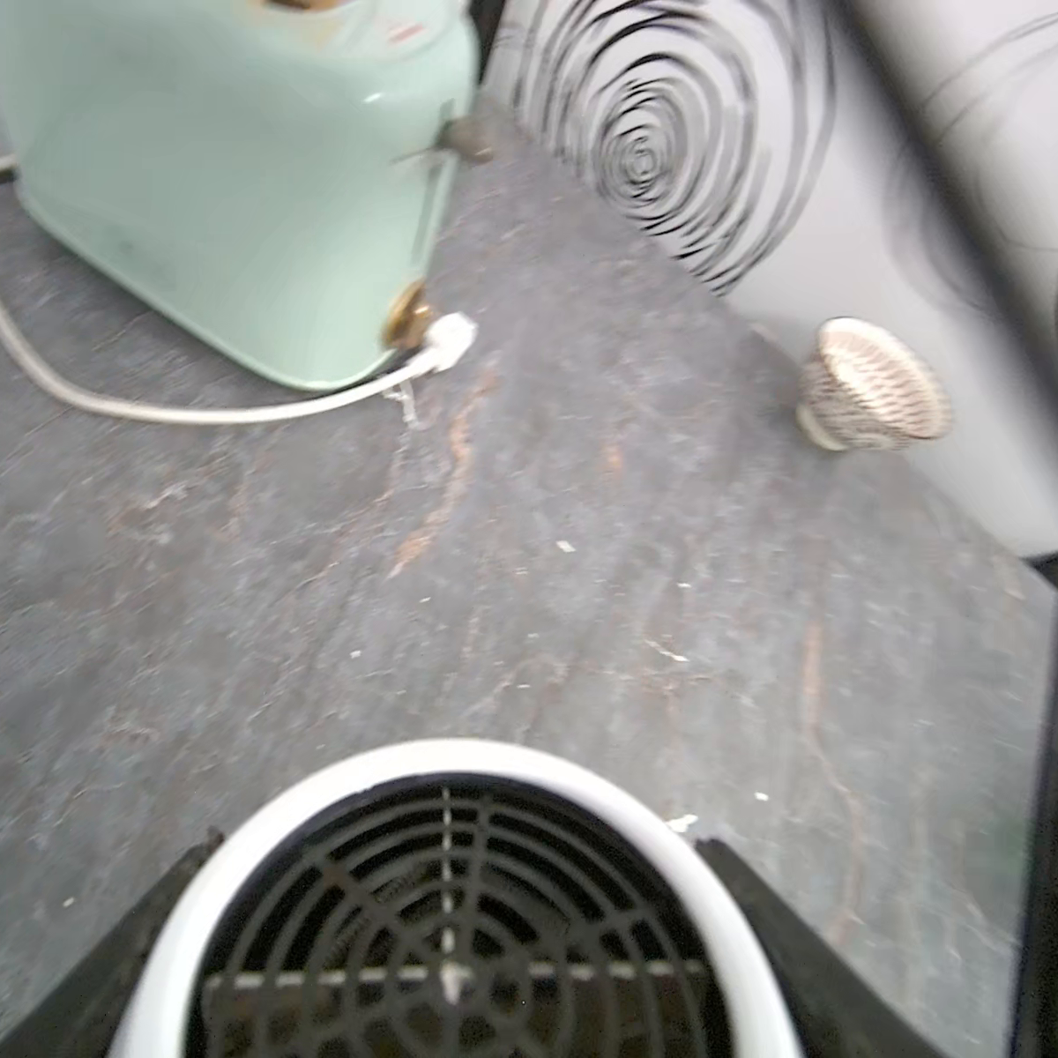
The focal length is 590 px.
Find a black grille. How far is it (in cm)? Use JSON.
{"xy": [454, 920], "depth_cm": 7.2}
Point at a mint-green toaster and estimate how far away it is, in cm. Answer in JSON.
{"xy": [237, 141], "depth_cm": 24.0}
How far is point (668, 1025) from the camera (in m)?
0.061
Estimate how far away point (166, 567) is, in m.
0.281
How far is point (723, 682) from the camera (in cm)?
35.0
